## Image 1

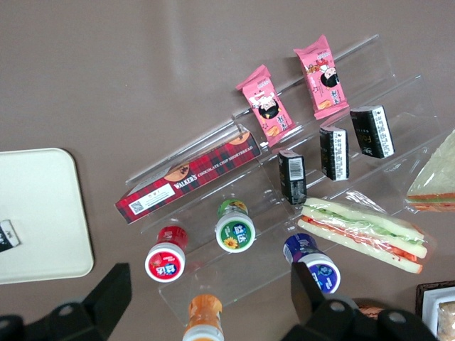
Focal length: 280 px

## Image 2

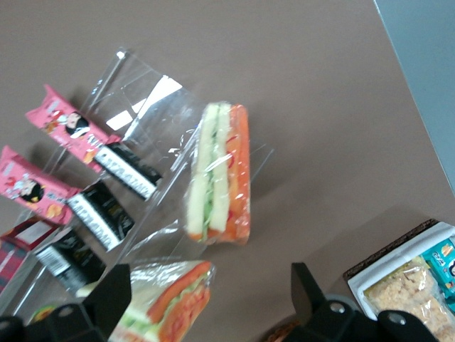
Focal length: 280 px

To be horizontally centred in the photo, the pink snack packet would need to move right.
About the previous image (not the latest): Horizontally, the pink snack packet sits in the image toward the right.
